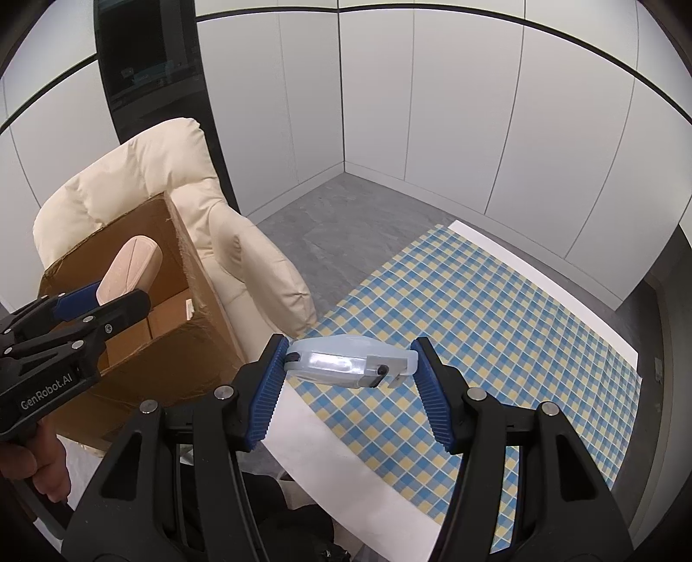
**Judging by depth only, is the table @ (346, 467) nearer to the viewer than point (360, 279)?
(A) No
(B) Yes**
B

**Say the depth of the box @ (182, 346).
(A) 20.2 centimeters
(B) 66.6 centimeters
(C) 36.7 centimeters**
A

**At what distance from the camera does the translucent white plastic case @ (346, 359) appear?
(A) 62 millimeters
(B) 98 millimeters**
B

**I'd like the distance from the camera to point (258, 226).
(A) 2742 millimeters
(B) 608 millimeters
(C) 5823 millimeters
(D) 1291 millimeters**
D

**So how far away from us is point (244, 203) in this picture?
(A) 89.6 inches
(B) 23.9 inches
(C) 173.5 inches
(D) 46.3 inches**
D

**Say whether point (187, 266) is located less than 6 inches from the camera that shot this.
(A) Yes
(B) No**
B

